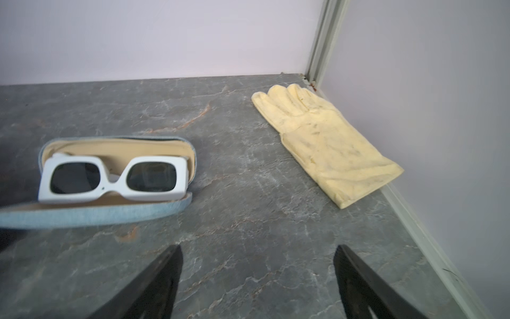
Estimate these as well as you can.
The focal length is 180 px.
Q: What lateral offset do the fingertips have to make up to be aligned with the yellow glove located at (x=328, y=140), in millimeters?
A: 112 mm to the right.
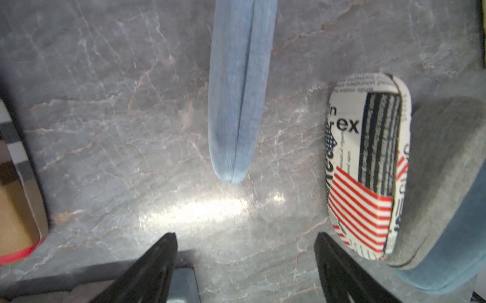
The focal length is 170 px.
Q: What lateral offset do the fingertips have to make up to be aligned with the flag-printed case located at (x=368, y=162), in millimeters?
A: 99 mm to the right.
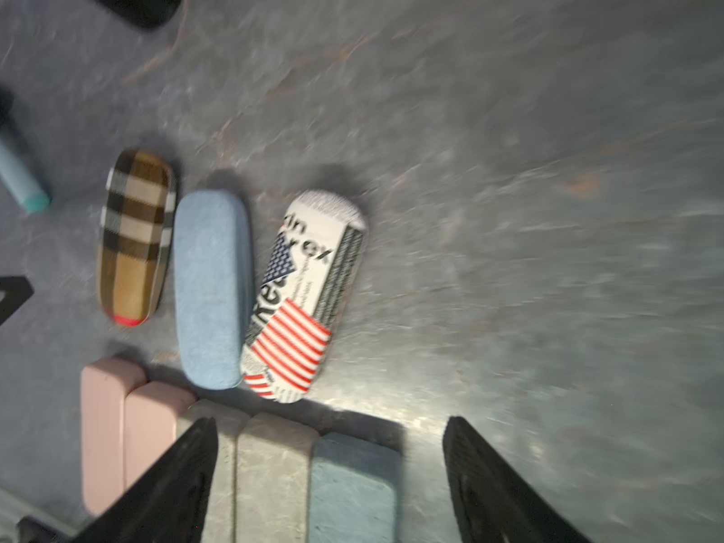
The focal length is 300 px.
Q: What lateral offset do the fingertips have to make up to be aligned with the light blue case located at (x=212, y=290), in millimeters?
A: 94 mm to the left.
